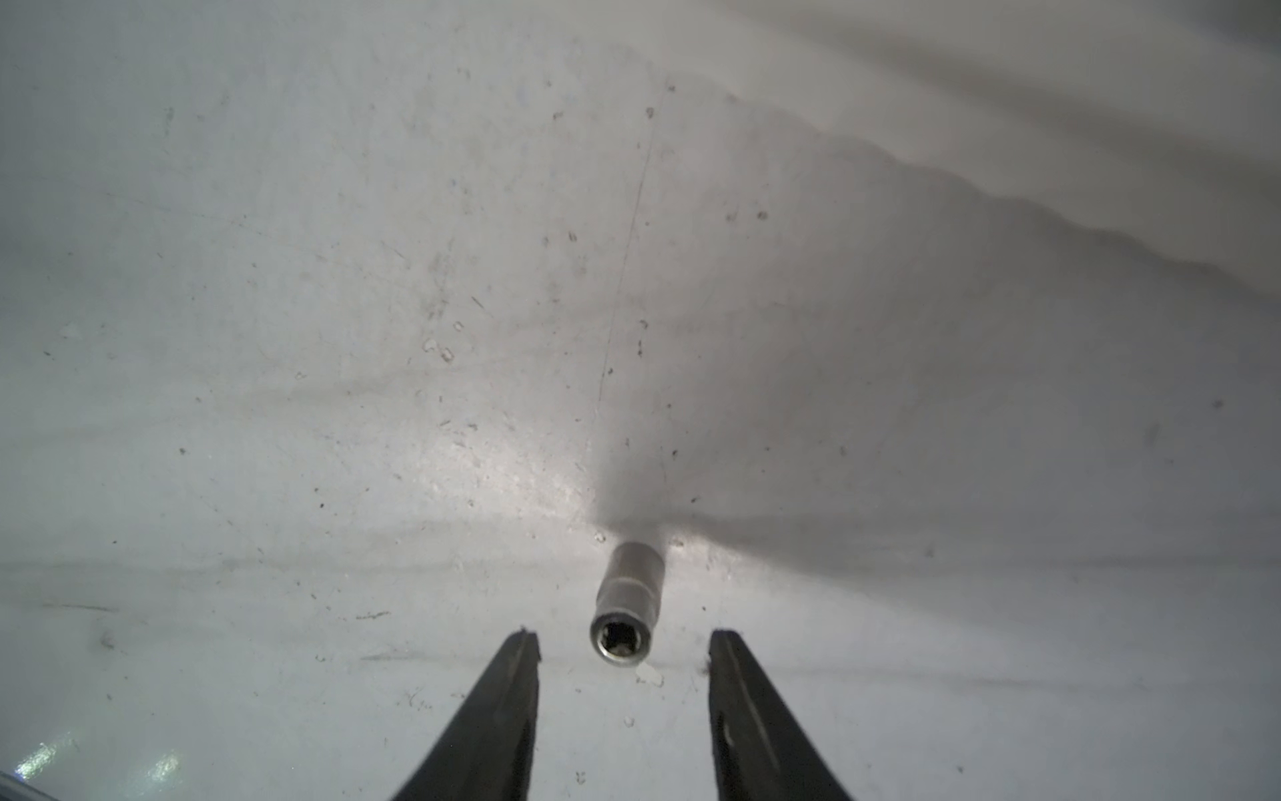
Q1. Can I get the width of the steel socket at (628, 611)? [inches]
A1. 0.6 in

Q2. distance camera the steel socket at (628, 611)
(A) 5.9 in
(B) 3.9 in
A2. B

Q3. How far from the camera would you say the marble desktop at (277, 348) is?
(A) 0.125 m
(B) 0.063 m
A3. A

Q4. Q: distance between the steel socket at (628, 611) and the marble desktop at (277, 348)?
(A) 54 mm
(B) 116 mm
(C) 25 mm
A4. B

